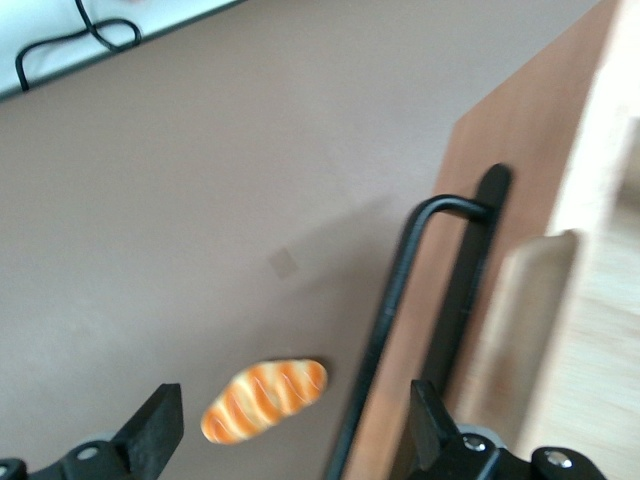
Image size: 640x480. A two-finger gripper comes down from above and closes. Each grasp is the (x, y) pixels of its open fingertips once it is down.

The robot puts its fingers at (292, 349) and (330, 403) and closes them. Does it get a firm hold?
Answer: No

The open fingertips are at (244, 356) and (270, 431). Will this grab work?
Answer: Yes

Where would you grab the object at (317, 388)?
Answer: [[246, 356], [281, 423]]

